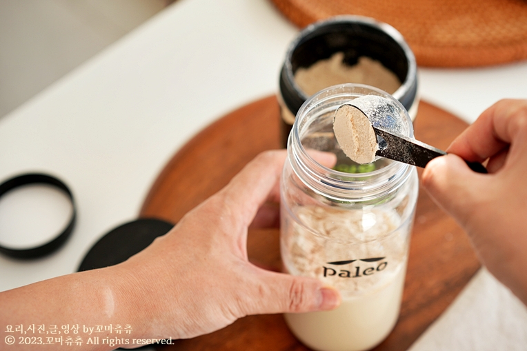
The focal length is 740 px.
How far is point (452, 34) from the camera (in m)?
0.632
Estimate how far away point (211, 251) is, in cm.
40.9
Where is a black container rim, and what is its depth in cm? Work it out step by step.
Location: (353, 20)
Edges: (284, 58), (415, 57)
Span in the image = sqrt((415 - 284)**2 + (58 - 57)**2) = 131 px
Real span ~ 8.5 cm
Distance = focal length * real span / span in the image = 740 * 8.5 / 131 = 48.0 cm
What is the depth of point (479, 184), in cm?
34.7
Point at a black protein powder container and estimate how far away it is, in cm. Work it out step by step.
Location: (352, 49)
Edges: (281, 72), (409, 47)
Span in the image = sqrt((409 - 281)**2 + (72 - 47)**2) = 130 px
Real span ~ 8.8 cm
Distance = focal length * real span / span in the image = 740 * 8.8 / 130 = 50.1 cm
